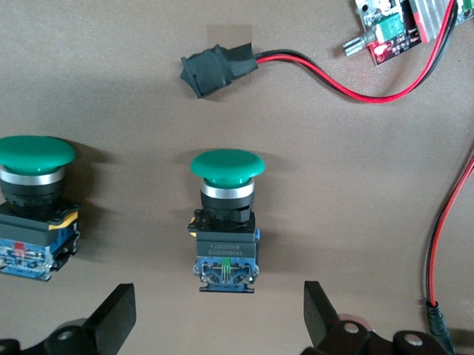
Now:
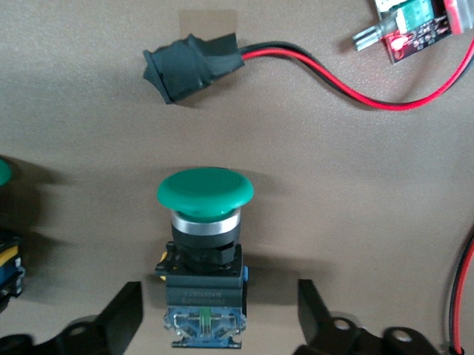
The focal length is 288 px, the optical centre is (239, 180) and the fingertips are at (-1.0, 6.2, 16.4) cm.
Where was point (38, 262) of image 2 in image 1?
[90, 227]
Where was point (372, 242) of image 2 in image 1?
[362, 211]
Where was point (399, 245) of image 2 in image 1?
[384, 214]
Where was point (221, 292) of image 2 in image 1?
[239, 245]
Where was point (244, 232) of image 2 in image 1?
[256, 203]
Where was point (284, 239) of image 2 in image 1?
[288, 209]
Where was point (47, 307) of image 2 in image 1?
[96, 264]
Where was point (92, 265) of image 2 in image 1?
[133, 230]
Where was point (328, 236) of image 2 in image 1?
[325, 206]
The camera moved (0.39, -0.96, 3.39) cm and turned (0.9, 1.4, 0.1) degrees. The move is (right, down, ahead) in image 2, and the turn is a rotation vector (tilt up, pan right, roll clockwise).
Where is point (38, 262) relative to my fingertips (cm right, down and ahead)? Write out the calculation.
Match in image 1: (90, 227)
Lens distortion: small
Corrected for the turn = (90, 227) rotated by (-0.9, -1.4, -0.1) degrees = (81, 233)
Parallax in x = 81 − 38 = 43 px
Pixels from centre = 81 − 239 = -158 px
Depth = (focal length × move right − pixels from centre × move ahead) / parallax = (288 × 0.39 − (-158) × 3.39) / 43 = (112.32 − (-535.62)) / 43 = 647.94 / 43 = 15.1 cm
Right of the camera ≈ -10.7 cm
Down from the camera ≈ 4.3 cm
From the fingertips = (right, down, depth) − fingertips = (-10.7, 4.3, 15.1) − (-1.0, 6.2, 16.4) = (-9.7, -1.9, -1.3) cm
Between the fingers? no
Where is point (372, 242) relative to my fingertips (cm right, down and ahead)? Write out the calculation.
Match in image 1: (362, 211)
Lens distortion: small
Corrected for the turn = (362, 211) rotated by (-0.9, -1.4, -0.1) degrees = (354, 215)
Parallax in y = 215 − 242 = -27 px
Pixels from centre = 215 − 180 = 35 px
Depth = (focal length × move down − pixels from centre × move ahead) / parallax = (288 × (-0.96) − 35 × 3.39) / (-27) = (-276.48 − 118.65) / (-27) = -395.13 / (-27) = 14.6 cm
Right of the camera = (x − centre x) × depth / focal length = (372 − 239) × 14.6 / 288 = 6.7 cm
Down from the camera = (y − centre y) × depth / focal length = (242 − 180) × 14.6 / 288 = 3.1 cm
From the fingertips = (right, down, depth) − fingertips = (6.7, 3.1, 14.6) − (-1.0, 6.2, 16.4) = (7.7, -3.1, -1.8) cm
Between the fingers? no
